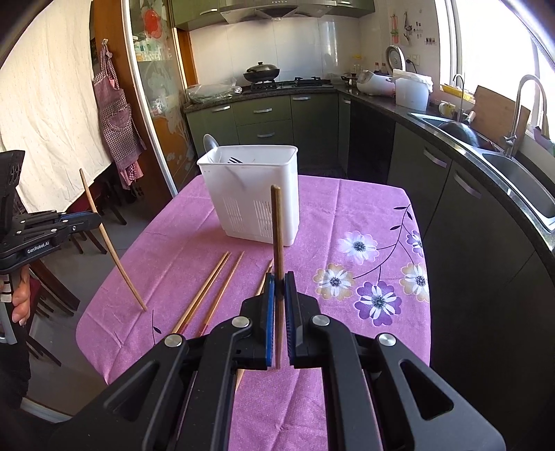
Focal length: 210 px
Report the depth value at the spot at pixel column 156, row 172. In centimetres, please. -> Its depth is about 124.3cm.
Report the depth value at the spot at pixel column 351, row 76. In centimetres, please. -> About 150.9cm from the camera.
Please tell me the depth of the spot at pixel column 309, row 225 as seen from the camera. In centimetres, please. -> About 39.4cm from the camera.
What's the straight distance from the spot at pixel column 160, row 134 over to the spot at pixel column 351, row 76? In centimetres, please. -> Looks like 169.4cm.
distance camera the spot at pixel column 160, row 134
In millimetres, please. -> Estimated at 1176mm.
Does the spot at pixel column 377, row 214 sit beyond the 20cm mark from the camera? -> Yes
